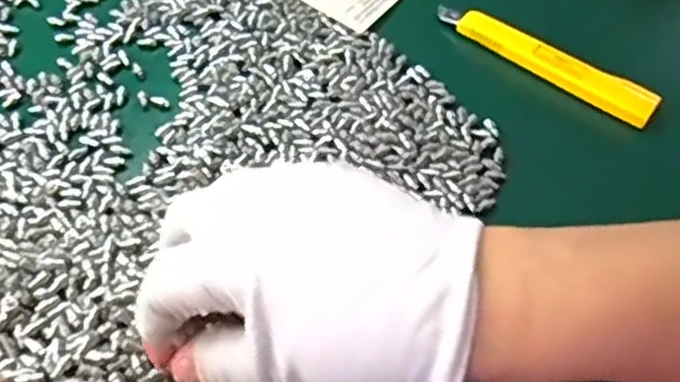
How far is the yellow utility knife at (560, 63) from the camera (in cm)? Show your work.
Opposite edges: (438, 6), (653, 115)
Physical span parallel to the image plane ≈ 13.5 cm
Span in pixels = √((653 - 438)² + (115 - 6)²) = 241 px
Focal length ≈ 720 px
Distance from the camera = focal length · physical span / span in pixels = 720 · 13.5 / 241 = 40.3 cm
